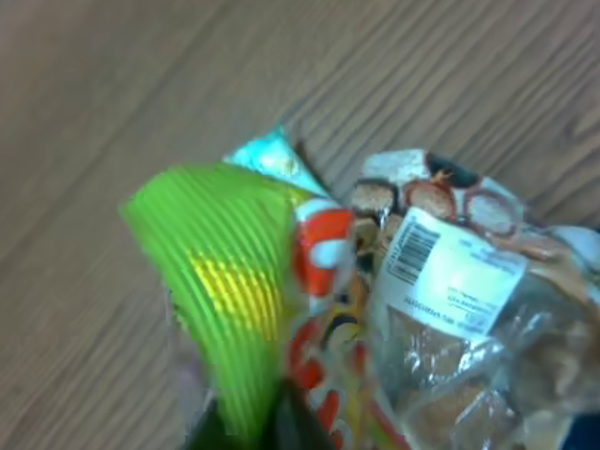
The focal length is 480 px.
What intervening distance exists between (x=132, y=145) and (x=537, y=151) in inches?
9.47

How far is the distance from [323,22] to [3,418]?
337mm

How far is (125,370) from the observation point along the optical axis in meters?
0.296

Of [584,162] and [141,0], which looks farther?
[141,0]

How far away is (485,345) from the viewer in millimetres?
180

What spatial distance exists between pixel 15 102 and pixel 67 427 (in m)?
0.236

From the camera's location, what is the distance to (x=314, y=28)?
0.963 ft

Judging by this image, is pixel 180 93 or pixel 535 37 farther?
pixel 180 93

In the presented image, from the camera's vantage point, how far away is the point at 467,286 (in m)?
0.179

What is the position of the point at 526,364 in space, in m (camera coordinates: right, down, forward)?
(0.079, 0.049, 0.176)

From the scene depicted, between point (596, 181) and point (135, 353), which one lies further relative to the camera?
point (135, 353)

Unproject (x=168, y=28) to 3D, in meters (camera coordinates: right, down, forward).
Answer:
(-0.090, -0.133, 0.318)

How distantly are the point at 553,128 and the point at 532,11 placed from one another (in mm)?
65

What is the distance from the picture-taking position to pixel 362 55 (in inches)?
11.22

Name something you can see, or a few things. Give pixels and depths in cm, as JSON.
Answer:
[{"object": "white barcode label", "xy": [440, 265], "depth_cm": 18.4}]

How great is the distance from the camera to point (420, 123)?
10.74 inches

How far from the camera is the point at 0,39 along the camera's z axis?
13.81 inches

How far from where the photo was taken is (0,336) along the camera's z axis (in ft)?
1.052
